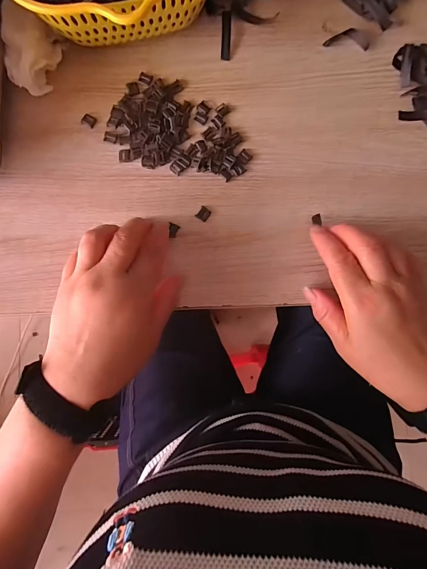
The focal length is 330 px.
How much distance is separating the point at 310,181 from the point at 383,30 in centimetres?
17.6

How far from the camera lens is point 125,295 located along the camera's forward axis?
0.246 metres

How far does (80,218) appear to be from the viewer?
1.014 feet

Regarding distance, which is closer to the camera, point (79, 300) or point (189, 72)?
point (79, 300)

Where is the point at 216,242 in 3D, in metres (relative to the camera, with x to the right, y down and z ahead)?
(0.002, -0.040, 0.313)

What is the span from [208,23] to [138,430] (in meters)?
0.490

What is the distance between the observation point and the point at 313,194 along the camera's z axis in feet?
1.042

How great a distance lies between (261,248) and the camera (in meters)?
0.315

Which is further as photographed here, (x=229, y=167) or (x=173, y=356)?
(x=173, y=356)

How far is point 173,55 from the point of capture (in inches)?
12.86

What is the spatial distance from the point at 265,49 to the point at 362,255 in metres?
0.234

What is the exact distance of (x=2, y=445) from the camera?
0.240m

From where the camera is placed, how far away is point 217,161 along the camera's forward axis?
0.314 m

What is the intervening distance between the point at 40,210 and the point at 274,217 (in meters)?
0.223

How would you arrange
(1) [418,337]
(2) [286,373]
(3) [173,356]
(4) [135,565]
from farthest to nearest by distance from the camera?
(2) [286,373]
(3) [173,356]
(1) [418,337]
(4) [135,565]

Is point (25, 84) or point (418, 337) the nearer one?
point (418, 337)

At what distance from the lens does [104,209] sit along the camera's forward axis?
31.1 cm

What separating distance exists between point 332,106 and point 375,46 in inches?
3.00

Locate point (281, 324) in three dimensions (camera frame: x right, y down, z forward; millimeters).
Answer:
(118, 70, 566)

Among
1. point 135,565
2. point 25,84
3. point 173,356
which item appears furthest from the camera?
point 173,356

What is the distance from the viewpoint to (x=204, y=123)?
321 millimetres

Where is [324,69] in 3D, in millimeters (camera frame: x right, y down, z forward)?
(111, -215, 327)

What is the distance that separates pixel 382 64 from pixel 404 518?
39.1 centimetres
